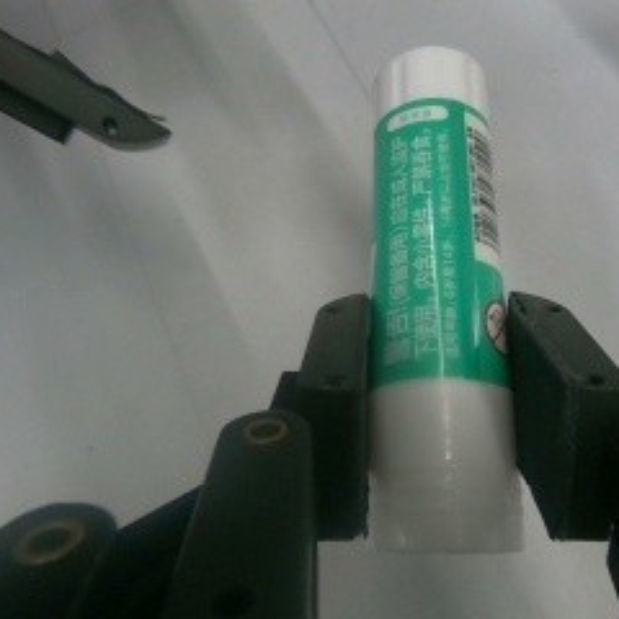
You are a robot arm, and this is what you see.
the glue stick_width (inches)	0.8
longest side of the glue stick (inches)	3.2
